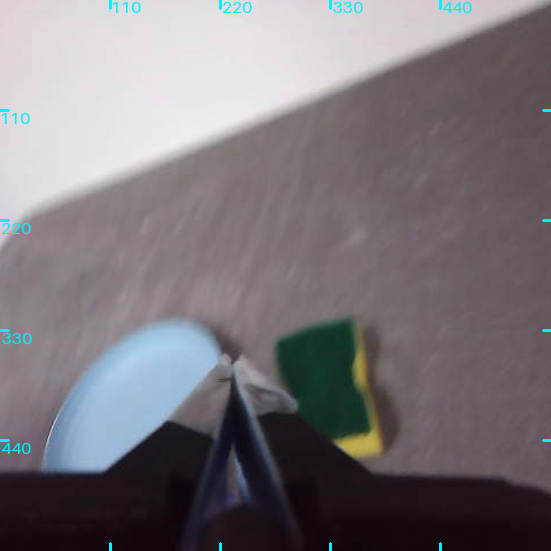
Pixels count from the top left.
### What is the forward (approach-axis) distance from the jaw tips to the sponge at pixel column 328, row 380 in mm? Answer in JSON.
{"estimate_mm": 205}

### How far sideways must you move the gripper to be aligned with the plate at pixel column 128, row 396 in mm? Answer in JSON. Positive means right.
{"right_mm": -106}

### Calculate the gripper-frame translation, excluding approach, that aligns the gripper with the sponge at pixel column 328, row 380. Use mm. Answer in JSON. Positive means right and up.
{"right_mm": 69, "up_mm": -135}

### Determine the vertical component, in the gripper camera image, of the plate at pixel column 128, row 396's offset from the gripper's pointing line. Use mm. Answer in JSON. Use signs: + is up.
{"up_mm": -232}

